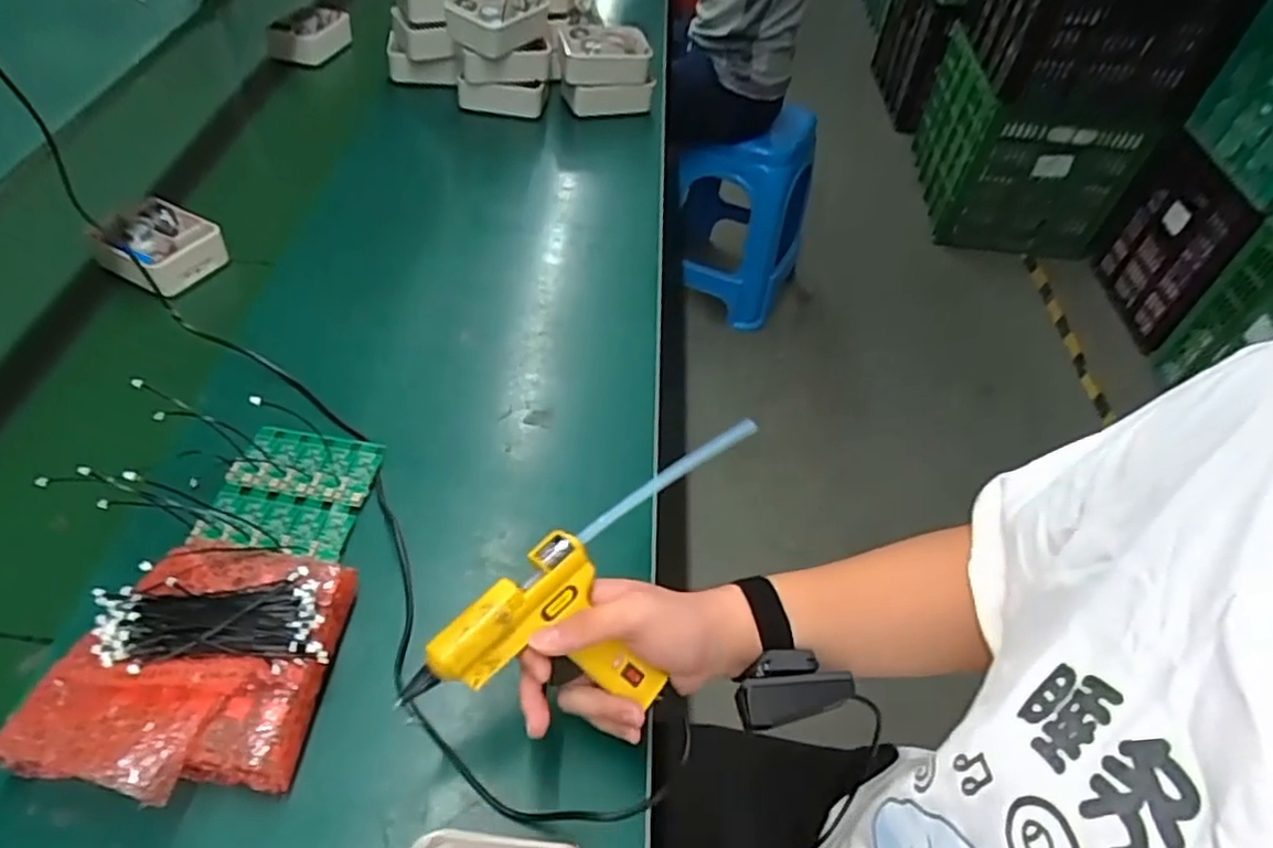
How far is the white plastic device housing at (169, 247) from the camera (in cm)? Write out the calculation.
Opposite edges: (113, 221), (221, 269)
Real size: about 13.3 cm
Apparent size = sqrt((221 - 113)^2 + (269 - 221)^2) = 118 px
Focal length: about 720 px
Distance = focal length * real size / apparent size = 720 * 13.3 / 118 = 81.2 cm
